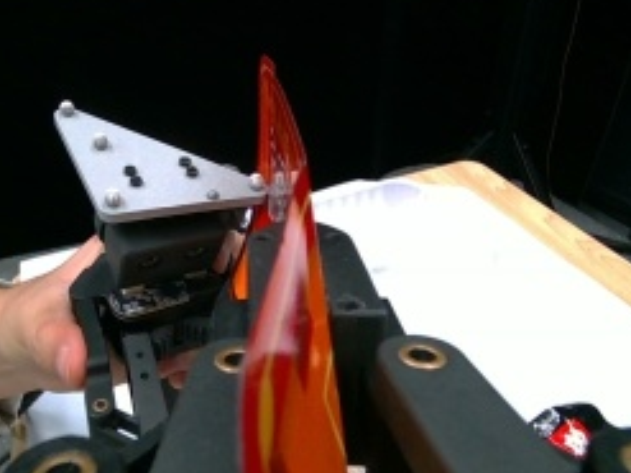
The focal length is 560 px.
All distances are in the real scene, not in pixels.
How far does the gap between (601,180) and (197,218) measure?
1768mm

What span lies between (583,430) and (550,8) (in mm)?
1347

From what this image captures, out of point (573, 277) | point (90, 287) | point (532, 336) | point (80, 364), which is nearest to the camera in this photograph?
point (80, 364)

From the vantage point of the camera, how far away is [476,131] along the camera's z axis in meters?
1.68

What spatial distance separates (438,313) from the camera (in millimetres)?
505

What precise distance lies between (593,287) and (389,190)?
0.24 metres

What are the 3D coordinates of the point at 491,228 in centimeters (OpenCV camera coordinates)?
(18.3, -0.8, 61.3)

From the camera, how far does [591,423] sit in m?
0.40

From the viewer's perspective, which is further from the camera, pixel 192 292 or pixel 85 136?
pixel 192 292

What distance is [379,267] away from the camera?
1.816 ft

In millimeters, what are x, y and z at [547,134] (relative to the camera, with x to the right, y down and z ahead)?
(648, -289, 1648)

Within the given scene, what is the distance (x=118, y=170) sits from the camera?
0.641 feet

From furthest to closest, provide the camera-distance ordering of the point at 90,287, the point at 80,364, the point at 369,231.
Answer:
the point at 369,231
the point at 90,287
the point at 80,364

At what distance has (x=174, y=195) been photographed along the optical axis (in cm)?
19.7

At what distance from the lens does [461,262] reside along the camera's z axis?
56.6 cm

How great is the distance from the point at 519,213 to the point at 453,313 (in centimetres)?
21.8

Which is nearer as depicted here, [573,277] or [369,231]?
[573,277]

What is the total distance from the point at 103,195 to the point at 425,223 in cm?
47.0

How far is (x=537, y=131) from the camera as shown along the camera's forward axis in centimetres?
166.8

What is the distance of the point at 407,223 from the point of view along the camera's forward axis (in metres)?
0.62

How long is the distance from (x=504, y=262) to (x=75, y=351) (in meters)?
0.46

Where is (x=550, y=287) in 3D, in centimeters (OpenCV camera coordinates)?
(21.2, 4.7, 53.7)

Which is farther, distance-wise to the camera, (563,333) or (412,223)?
(412,223)
